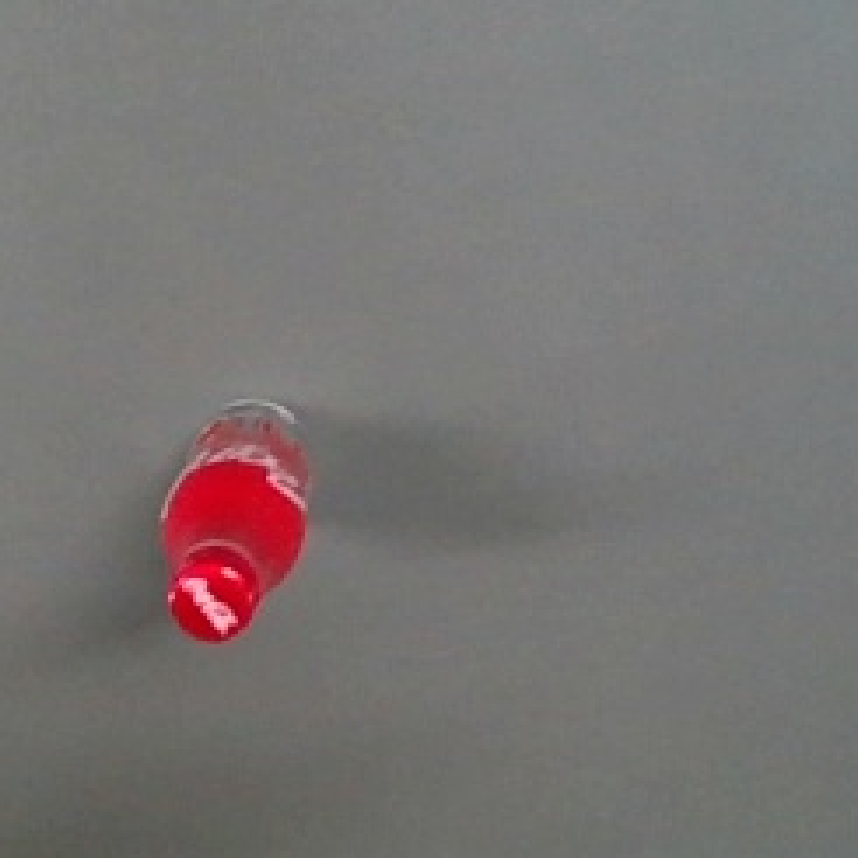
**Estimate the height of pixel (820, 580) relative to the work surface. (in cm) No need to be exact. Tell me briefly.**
Its height is 0cm.

